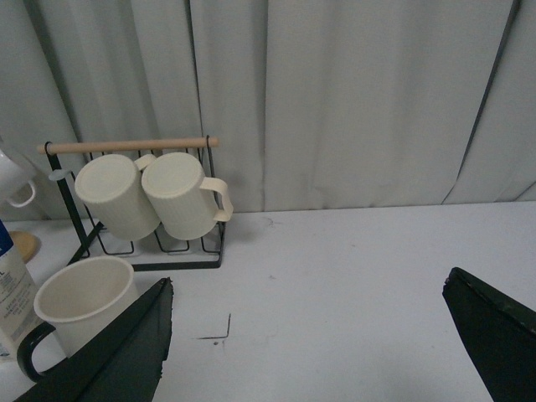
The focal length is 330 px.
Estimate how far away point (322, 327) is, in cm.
39.6
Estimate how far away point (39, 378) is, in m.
0.320
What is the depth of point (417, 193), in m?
0.610
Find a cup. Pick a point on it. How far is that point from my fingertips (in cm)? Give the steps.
Where the fingertips would meet: pixel (294, 280), depth ≈ 10.0 cm
Cup: pixel (176, 184), depth ≈ 39.4 cm
Forward = object depth − fingertip depth = 39.4 − 10.0 = 29.4 cm
Right of the fingertips ≈ -11.7 cm
Down from the fingertips ≈ -4.7 cm
Total distance = √(forward² + right² + down²) = √(29.4² + (-11.7)² + (-4.7)²) = 32.0 cm
